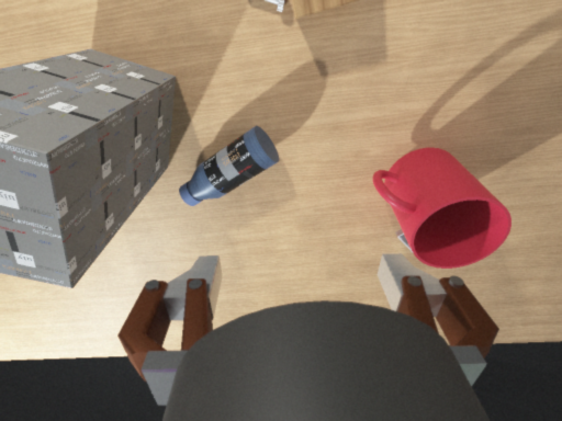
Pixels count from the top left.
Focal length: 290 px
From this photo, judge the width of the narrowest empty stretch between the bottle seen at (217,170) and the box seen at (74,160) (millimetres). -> 25
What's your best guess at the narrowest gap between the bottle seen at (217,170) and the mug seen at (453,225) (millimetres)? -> 105
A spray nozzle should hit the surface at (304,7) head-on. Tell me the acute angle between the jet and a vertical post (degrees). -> 0
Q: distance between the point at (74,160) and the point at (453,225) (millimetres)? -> 372
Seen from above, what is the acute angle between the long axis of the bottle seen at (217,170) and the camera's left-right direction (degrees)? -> 35
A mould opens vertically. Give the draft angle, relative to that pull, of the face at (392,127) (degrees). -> 90
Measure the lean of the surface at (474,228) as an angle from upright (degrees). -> 0
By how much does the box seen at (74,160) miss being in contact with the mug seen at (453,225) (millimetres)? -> 231
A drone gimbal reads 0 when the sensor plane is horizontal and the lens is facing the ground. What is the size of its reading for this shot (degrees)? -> 36
